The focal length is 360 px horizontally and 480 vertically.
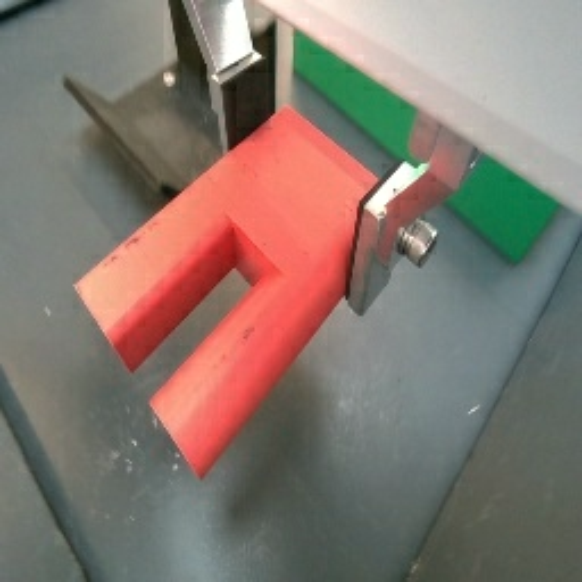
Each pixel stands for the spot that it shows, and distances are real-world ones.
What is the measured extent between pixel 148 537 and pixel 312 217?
140 millimetres

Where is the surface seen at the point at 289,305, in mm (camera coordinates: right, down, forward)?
(2, 4, 115)

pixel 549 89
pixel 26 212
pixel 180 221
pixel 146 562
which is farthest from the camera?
pixel 26 212

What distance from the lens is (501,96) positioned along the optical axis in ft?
0.199

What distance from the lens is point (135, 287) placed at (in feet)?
0.381

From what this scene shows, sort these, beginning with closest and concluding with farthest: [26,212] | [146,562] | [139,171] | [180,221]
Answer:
[180,221]
[146,562]
[139,171]
[26,212]

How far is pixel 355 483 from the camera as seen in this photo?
0.601 feet

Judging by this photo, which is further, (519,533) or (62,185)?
(62,185)

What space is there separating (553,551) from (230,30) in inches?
7.64

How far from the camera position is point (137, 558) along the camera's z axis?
167mm

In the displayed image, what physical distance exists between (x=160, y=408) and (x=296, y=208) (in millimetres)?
69

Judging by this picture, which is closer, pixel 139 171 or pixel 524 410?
pixel 524 410

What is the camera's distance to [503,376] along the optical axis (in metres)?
0.209

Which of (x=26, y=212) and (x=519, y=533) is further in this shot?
(x=26, y=212)

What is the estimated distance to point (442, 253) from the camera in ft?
0.809

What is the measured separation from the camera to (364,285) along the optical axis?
125mm

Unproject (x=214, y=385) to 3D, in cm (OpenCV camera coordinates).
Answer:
(-2.0, 2.1, 10.3)

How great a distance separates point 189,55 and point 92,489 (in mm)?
262

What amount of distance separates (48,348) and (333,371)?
16.9 cm

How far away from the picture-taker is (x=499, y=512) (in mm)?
155

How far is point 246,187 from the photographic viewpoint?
0.134 meters

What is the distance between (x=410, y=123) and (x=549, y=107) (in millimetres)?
221

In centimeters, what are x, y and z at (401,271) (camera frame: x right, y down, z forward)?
(7.9, -1.0, 23.9)
